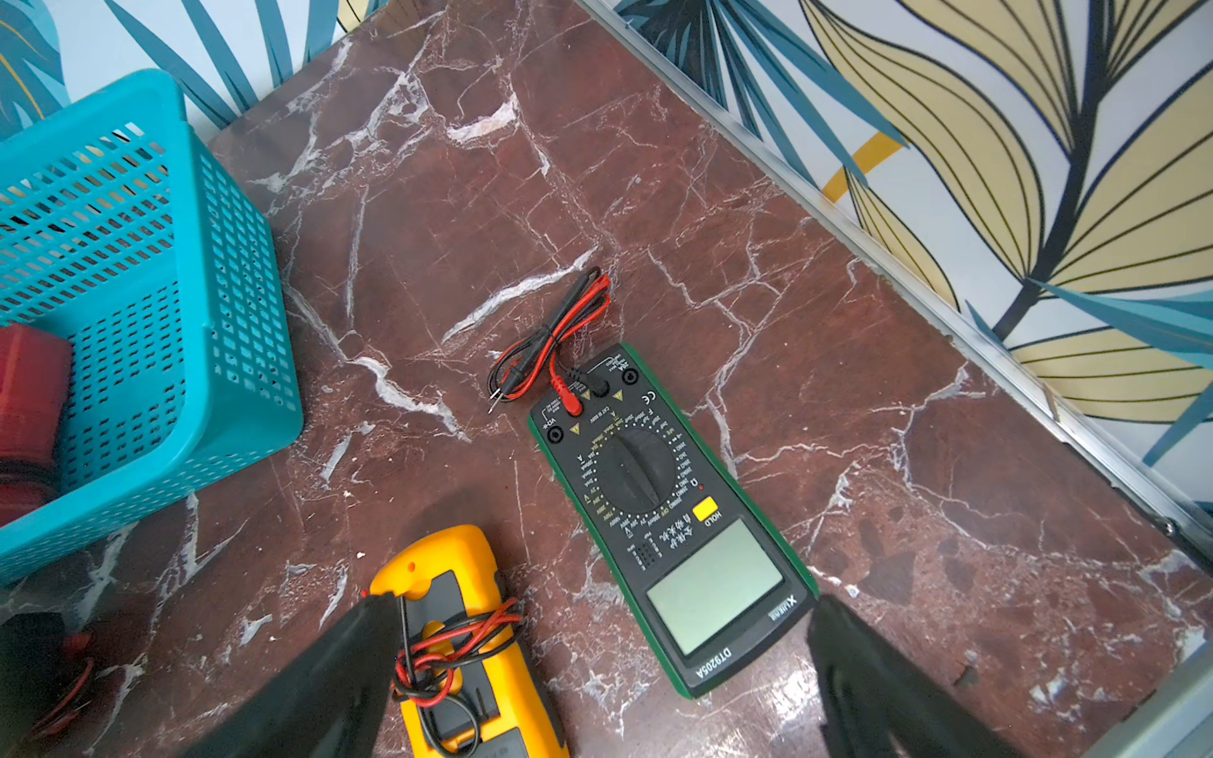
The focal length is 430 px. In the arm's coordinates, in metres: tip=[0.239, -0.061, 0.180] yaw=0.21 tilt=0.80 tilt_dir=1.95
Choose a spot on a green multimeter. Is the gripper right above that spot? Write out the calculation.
Green multimeter: pixel (718, 585)
Going straight down, the gripper lands at: (644, 563)
Offset right in the image ≈ 0.038 m
Offset up in the image ≈ -0.010 m
Image right, in the arm's axes = (cos(yaw), sin(yaw)) = (cos(0.21), sin(0.21)) = (0.978, 0.208)
Image up, in the arm's axes = (-sin(yaw), cos(yaw)) = (-0.208, 0.978)
Move = offset right · image right + offset up · image up = 0.038 · (0.978, 0.208) + (-0.010) · (-0.208, 0.978) = (0.039, -0.002) m
Target = tip + move = (0.239, -0.061) + (0.039, -0.002) = (0.278, -0.063) m
Length of the move = √(0.039² + (-0.002)²) = 0.039 m
Lined up (within 0.02 m)? 0.039 ≥ 0.02, so no
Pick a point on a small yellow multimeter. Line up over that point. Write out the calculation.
Small yellow multimeter: pixel (474, 698)
Going straight down, the gripper lands at: (644, 563)
Offset right in the image ≈ -0.088 m
Offset up in the image ≈ -0.061 m
Image right, in the arm's axes = (cos(yaw), sin(yaw)) = (cos(0.21), sin(0.21)) = (0.978, 0.208)
Image up, in the arm's axes = (-sin(yaw), cos(yaw)) = (-0.208, 0.978)
Move = offset right · image right + offset up · image up = -0.088 · (0.978, 0.208) + (-0.061) · (-0.208, 0.978) = (-0.073, -0.078) m
Target = tip + move = (0.239, -0.061) + (-0.073, -0.078) = (0.166, -0.139) m
Length of the move = √((-0.073)² + (-0.078)²) = 0.107 m
Lined up already (within 0.02 m)? 0.107 ≥ 0.02, so no
